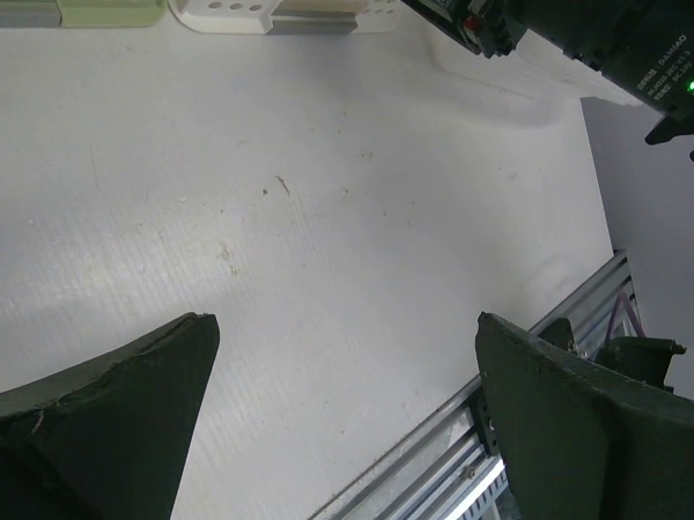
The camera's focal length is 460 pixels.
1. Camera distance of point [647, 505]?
6.5 cm
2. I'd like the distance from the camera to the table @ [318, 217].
34.4 cm
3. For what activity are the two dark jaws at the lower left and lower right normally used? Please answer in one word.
Gripping
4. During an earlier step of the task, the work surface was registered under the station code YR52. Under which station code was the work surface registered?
Station code YR52
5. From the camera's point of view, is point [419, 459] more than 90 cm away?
nope
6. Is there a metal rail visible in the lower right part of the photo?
Yes, a metal rail is visible in the lower right part of the photo.
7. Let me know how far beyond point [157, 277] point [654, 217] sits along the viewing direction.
36.2 cm
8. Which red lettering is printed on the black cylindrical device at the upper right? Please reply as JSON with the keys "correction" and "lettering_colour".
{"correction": "The lettering on the device is not red.", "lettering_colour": "white"}
